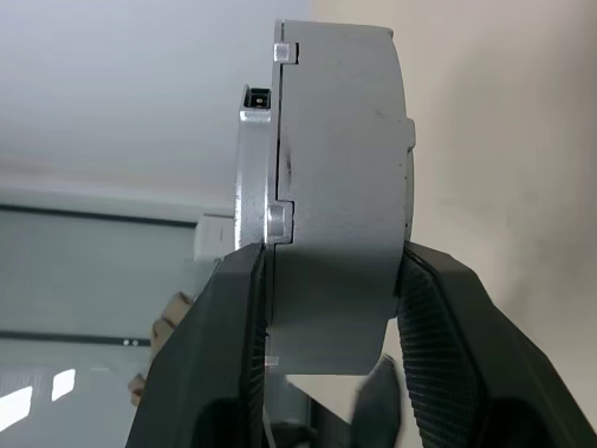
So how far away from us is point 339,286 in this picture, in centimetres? About 9.1 cm
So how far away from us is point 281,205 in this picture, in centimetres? About 8.7 cm
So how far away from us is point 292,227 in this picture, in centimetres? About 8.7 cm
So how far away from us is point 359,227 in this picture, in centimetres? About 8.7 cm
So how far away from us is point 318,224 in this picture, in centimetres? About 8.7 cm
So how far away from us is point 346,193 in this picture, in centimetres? About 8.8 cm
